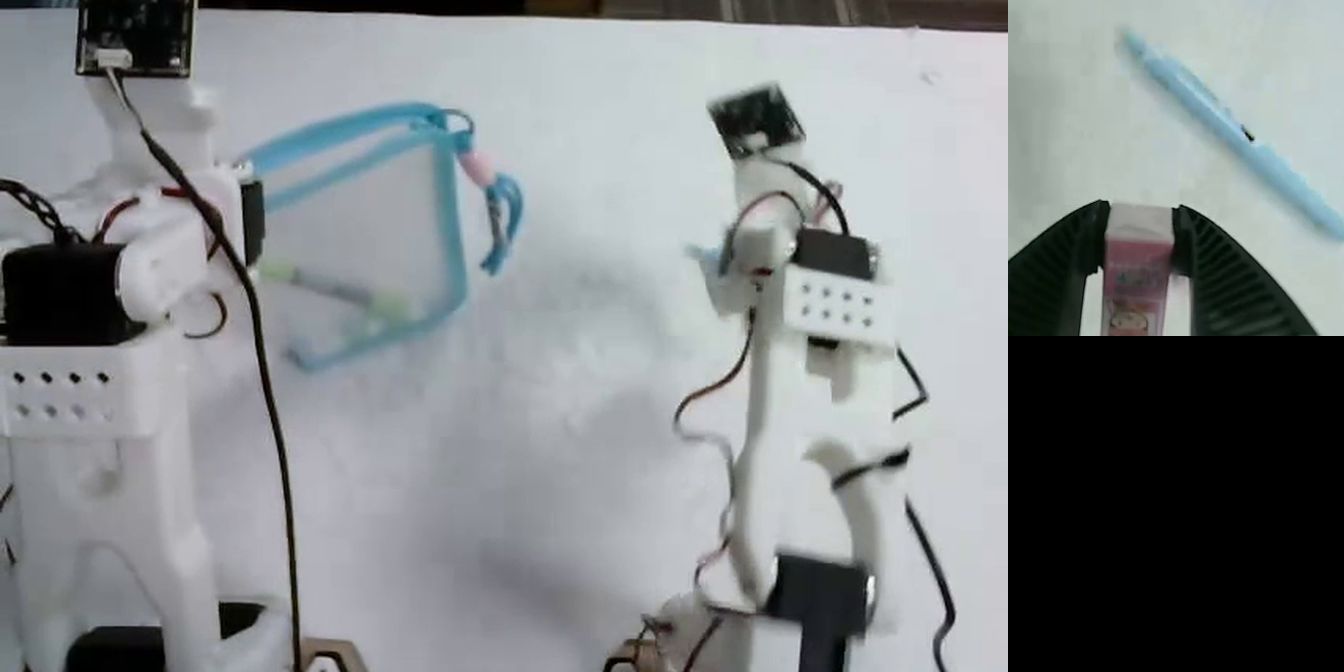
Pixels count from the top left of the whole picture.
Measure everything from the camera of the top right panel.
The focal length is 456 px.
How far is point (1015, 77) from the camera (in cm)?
20.4
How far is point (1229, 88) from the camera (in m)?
0.223
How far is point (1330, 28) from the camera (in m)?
0.232
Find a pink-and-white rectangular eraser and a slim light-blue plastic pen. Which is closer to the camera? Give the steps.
Pink-and-white rectangular eraser: pixel (1137, 299), depth ~ 12.5 cm
Slim light-blue plastic pen: pixel (1233, 130), depth ~ 22.4 cm
Compare the depths: 12.5 < 22.4
Closer: pink-and-white rectangular eraser
